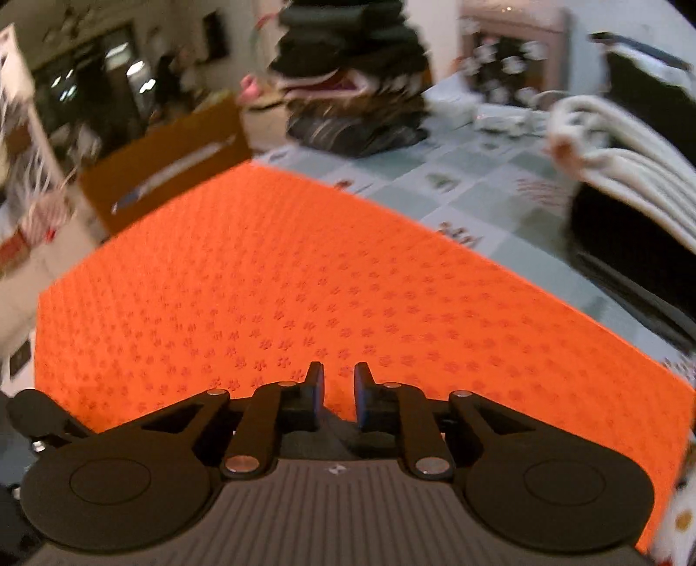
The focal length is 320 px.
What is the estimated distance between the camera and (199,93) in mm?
3577

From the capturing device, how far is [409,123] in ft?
1.810

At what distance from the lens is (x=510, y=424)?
0.071 metres

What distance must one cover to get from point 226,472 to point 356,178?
1.615ft

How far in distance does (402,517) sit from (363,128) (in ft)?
1.794

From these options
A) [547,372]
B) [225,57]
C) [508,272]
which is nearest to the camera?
[547,372]

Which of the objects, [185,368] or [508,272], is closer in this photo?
[185,368]

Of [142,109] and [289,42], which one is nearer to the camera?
[289,42]

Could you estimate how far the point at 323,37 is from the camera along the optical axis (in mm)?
407

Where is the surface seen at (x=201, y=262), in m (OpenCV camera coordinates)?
(-0.180, -0.040, 0.394)

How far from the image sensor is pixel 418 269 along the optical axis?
1.098 ft

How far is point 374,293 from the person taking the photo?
1.047 feet

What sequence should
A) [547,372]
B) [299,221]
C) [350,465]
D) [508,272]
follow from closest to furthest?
[350,465], [547,372], [508,272], [299,221]

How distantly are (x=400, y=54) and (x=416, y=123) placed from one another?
0.164 meters

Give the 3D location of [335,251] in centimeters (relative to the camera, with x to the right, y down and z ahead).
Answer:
(-0.5, -4.8, 37.1)

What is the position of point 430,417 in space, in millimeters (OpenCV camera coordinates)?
(23, 31, 75)

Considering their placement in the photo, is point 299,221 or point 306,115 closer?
point 299,221

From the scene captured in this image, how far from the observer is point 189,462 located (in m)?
0.054

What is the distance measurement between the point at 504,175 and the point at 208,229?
47.9cm

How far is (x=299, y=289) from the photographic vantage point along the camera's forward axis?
33.6 cm

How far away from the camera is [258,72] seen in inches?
111.90

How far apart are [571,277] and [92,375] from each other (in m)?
0.560

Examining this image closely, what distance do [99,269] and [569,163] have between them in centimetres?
64.9
